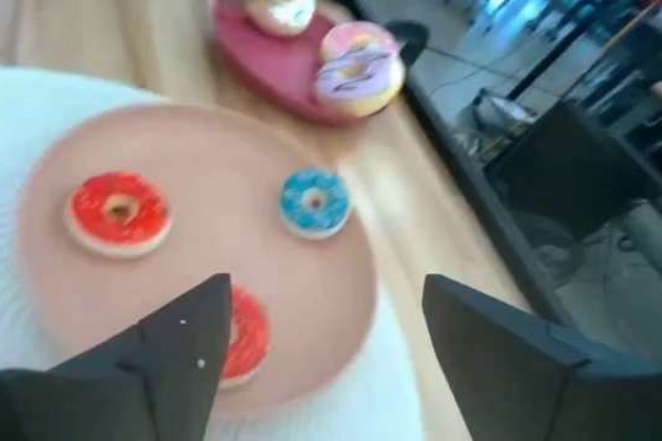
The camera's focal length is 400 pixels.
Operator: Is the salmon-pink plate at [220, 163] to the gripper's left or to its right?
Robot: left
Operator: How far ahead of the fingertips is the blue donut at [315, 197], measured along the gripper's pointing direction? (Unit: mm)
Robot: 153 millimetres
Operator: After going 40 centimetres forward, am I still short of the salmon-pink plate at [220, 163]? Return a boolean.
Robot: false
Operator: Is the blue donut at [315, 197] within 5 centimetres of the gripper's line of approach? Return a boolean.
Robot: true
